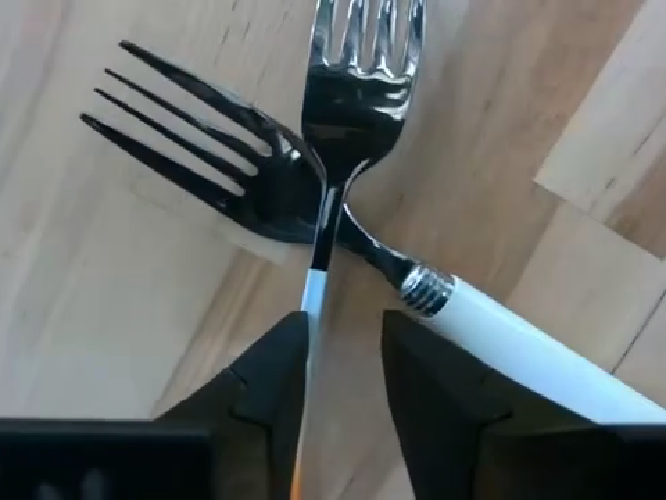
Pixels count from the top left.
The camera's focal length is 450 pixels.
> How far is the spot at pixel (622, 90) from me, looking through this camera? (in millimeters)
99
> What is the depth value of the white-handled fork @ (512, 347)? (in millimeters)
105
> What distance separates the spot at pixel (229, 299) from the camera? (in millimeters)
100
> Measure the spot at pixel (439, 296) to the white-handled fork @ (512, 347), straight line. (in millimeters)
23
